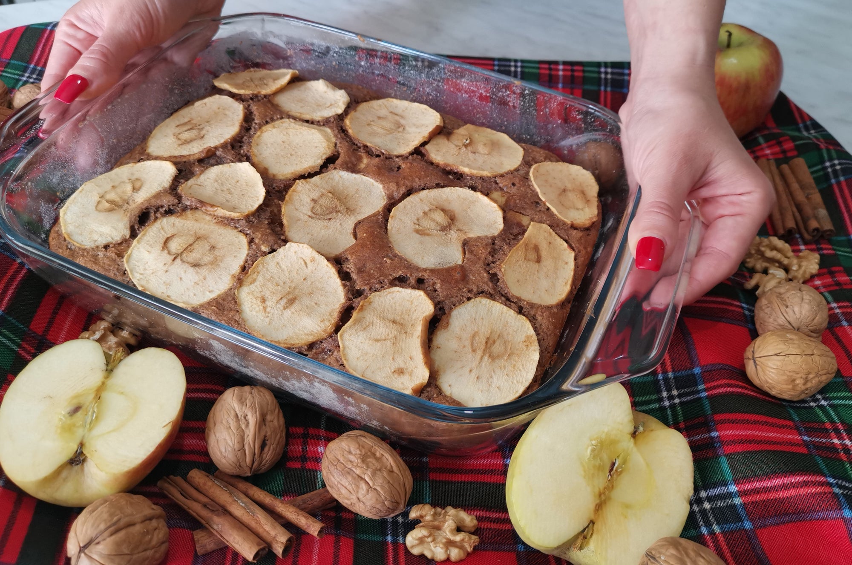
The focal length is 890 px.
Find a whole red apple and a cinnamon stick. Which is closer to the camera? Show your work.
Whole red apple: at (746, 76), depth ≈ 57.8 cm
Cinnamon stick: at (298, 502), depth ≈ 40.6 cm
Comparison: 40.6 < 57.8
Answer: cinnamon stick
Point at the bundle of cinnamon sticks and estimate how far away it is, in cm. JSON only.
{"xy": [243, 513], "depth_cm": 40.0}
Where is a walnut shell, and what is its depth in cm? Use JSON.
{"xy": [366, 474], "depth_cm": 39.3}
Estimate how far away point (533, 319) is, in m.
0.437
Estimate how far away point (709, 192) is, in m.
0.469
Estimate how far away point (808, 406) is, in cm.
45.6
